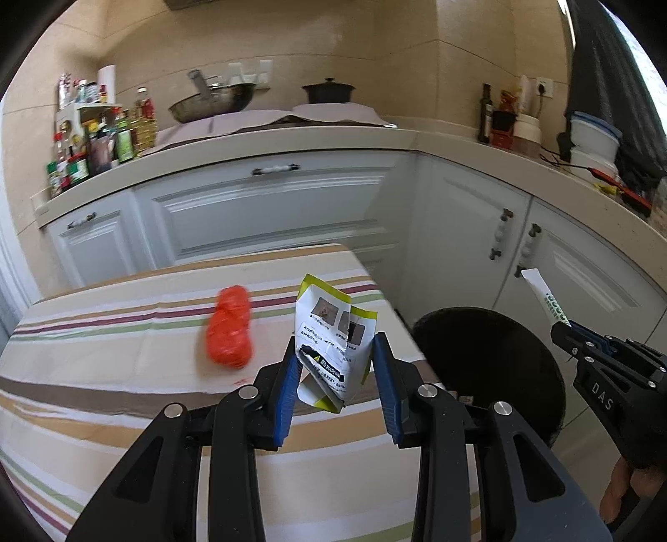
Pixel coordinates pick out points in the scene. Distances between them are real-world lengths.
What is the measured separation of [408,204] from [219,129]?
0.598m

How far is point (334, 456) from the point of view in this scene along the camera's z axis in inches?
6.05

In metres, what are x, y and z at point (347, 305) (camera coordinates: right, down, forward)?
(0.005, 0.011, 0.115)

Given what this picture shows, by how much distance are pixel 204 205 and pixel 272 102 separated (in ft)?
2.187

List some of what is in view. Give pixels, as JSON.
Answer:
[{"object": "striped table", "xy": [104, 417]}]

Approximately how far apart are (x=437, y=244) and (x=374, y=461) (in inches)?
25.53

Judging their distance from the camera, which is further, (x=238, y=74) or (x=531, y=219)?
(x=238, y=74)

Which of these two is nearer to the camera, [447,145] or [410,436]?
[410,436]

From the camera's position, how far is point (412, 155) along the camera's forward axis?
2.174ft

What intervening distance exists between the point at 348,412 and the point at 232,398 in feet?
0.459

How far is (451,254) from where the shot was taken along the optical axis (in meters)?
0.645

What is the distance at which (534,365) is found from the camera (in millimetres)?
310

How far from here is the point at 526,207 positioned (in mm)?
382

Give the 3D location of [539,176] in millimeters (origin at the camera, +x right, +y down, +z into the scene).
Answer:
(351, -180, 312)

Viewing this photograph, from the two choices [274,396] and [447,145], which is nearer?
[274,396]

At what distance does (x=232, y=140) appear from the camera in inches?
19.41

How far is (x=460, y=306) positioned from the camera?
2.109 feet

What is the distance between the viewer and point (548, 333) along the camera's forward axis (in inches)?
14.60
